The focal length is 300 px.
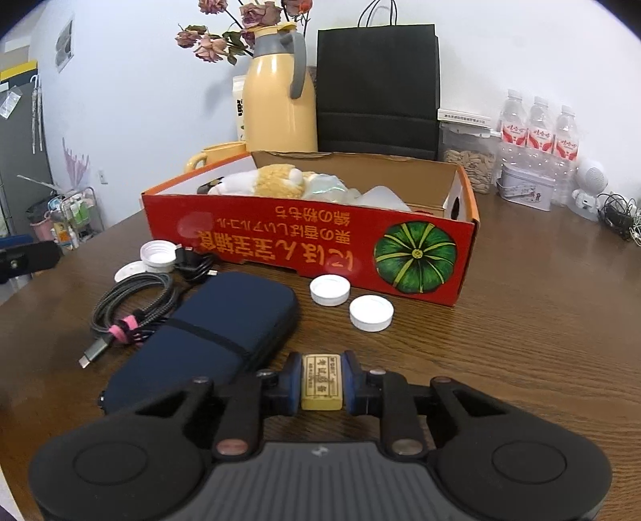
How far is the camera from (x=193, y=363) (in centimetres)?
13.8

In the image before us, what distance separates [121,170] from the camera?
1108mm

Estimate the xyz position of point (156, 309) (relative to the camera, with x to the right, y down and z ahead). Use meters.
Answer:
(-0.128, 0.015, 0.207)

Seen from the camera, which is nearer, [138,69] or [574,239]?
[574,239]

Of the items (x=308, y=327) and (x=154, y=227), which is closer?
(x=308, y=327)

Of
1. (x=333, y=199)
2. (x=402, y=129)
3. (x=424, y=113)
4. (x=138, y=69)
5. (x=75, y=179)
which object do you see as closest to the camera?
(x=333, y=199)

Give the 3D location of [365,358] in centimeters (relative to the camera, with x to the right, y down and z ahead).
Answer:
(2.7, 4.2, 17.8)

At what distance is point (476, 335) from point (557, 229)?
347 millimetres

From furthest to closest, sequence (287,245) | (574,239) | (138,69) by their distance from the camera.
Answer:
1. (138,69)
2. (574,239)
3. (287,245)

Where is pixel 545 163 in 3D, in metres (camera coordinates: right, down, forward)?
(0.456, -0.257, 0.437)

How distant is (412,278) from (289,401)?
0.491ft

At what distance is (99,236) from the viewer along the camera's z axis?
387 mm

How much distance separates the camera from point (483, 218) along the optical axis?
375 millimetres

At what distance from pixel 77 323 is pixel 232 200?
7.41 inches

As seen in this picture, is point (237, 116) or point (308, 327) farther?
point (237, 116)

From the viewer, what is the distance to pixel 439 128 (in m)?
0.47

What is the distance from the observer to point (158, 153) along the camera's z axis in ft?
3.13

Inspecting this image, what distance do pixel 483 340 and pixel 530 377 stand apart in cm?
4.4

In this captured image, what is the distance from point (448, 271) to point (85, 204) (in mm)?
1813

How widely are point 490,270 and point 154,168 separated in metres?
1.23

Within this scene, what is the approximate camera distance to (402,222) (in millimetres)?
189

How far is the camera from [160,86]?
77.9 cm

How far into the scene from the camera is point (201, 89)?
0.74 meters
